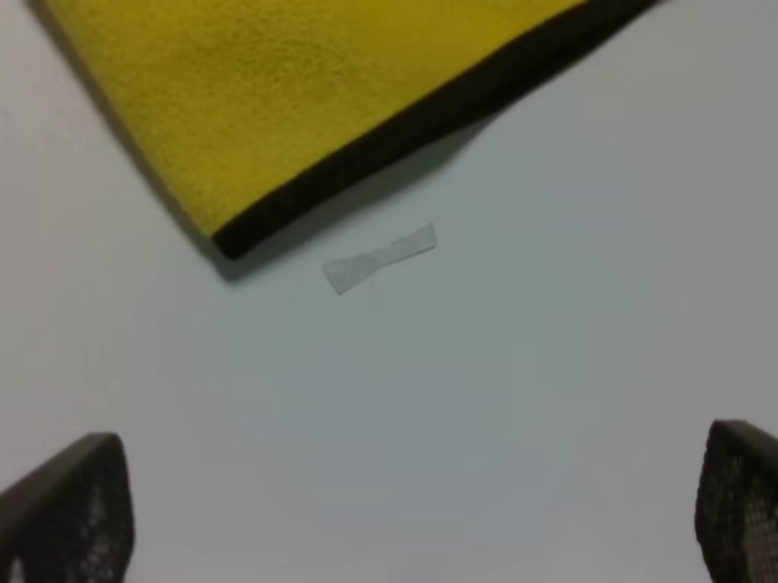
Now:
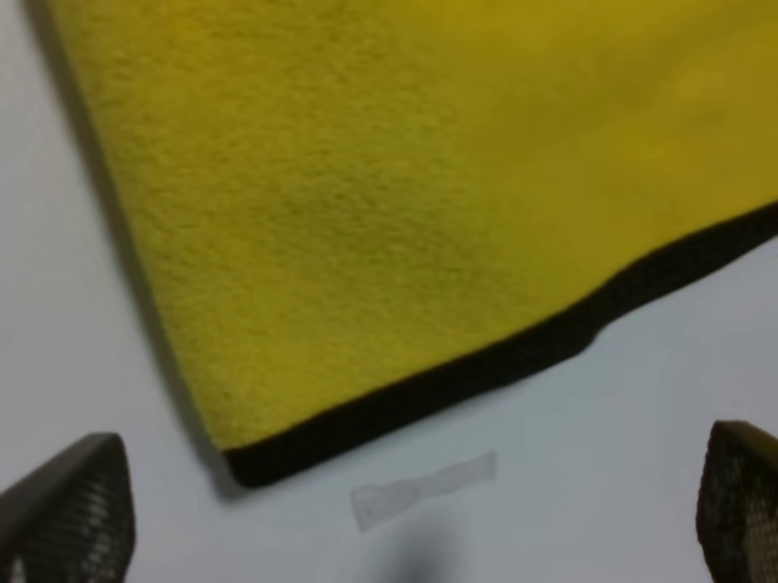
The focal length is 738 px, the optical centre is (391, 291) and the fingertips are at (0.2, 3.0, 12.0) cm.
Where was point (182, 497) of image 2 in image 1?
[197, 284]
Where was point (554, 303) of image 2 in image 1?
[425, 84]
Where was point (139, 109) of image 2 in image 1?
[85, 7]
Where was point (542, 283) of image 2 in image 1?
[409, 69]
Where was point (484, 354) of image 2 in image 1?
[378, 130]
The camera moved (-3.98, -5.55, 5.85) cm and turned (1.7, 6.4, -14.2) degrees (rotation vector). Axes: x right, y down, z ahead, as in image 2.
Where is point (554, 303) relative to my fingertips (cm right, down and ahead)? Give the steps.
Same point in image 1: (425, 84)
Lens distortion: small
Corrected for the turn = (425, 84) rotated by (-1.7, -6.4, 14.2) degrees = (390, 112)
Shift in y = 112 - 303 = -191 px
Pixels from centre = 112 - 291 = -179 px
Depth = (focal length * move down - pixels from centre * move ahead) / shift = (738 * (-5.55) - (-179) * 5.85) / (-191) = (-4095.9 - (-1047.15)) / (-191) = -3048.75 / (-191) = 16.0 cm
Right of the camera = (x - centre x) * depth / focal length = (554 - 391) * 16.0 / 738 = 3.5 cm
Down from the camera = (y - centre y) * depth / focal length = (303 - 291) * 16.0 / 738 = 0.3 cm
Offset = (right, down, depth) - fingertips = (3.5, 0.3, 16.0) - (0.2, 3.0, 12.0) = (3.3, -2.7, 4.0) cm
Would closing now pinch that exact spot? no
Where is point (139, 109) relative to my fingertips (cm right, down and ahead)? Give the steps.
Same point in image 1: (85, 7)
Lens distortion: small
Corrected for the turn = (85, 7) rotated by (-1.7, -6.4, 14.2) degrees = (70, -60)
Shift in y = -60 - 109 = -169 px
Pixels from centre = -60 - 291 = -351 px
Depth = (focal length * move down - pixels from centre * move ahead) / shift = (738 * (-5.55) - (-351) * 5.85) / (-169) = (-4095.9 - (-2053.35)) / (-169) = -2042.55 / (-169) = 12.1 cm
Right of the camera = (x - centre x) * depth / focal length = (139 - 391) * 12.1 / 738 = -4.1 cm
Down from the camera = (y - centre y) * depth / focal length = (109 - 291) * 12.1 / 738 = -3.0 cm
Offset = (right, down, depth) - fingertips = (-4.1, -3.0, 12.1) - (0.2, 3.0, 12.0) = (-4.3, -6.0, 0.1) cm
Would closing now pinch that exact spot? no
